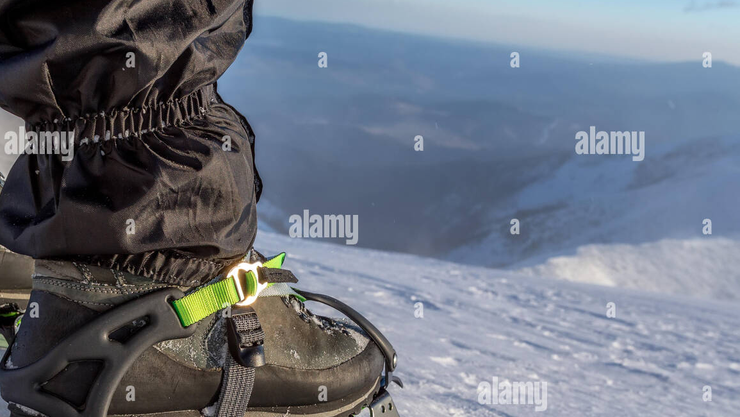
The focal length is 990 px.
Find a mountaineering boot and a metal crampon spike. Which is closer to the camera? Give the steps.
Mountaineering boot: pixel (184, 364), depth ~ 75.1 cm
Metal crampon spike: pixel (382, 416), depth ~ 86.5 cm
Comparison: 75.1 < 86.5
Closer to the camera: mountaineering boot
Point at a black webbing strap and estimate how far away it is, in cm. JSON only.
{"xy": [239, 367], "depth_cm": 76.0}
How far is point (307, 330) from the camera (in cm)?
81.9
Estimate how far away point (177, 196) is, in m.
0.713
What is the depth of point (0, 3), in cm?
68.4
